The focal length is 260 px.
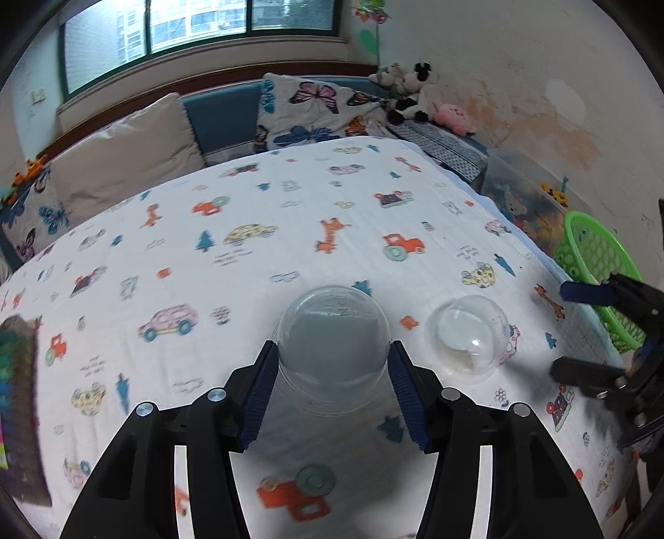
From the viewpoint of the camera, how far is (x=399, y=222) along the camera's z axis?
260 millimetres

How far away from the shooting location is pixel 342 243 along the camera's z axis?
0.233 metres

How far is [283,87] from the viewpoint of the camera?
77.8 centimetres

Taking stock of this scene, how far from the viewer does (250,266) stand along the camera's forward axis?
0.209 m

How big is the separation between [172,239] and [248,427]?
229 millimetres

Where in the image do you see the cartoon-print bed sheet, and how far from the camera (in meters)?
[250, 265], 0.210 meters

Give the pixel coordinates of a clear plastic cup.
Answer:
[333, 353]

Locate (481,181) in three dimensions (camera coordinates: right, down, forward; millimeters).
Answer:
(586, -394, 815)

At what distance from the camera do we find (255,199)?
0.274m

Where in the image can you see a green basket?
[597,256]

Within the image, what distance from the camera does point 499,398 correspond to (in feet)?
0.474

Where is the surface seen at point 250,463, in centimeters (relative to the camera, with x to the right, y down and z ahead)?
(-4.7, 10.6, 11.6)

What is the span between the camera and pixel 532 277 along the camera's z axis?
22.5 cm

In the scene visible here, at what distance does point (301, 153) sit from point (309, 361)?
34.3 centimetres

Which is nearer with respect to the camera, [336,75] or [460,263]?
[460,263]

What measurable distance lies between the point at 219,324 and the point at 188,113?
0.991 meters

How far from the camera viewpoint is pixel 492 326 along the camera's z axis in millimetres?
184

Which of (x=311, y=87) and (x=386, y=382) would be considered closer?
(x=386, y=382)

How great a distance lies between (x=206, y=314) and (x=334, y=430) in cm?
12.4

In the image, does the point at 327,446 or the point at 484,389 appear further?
the point at 484,389
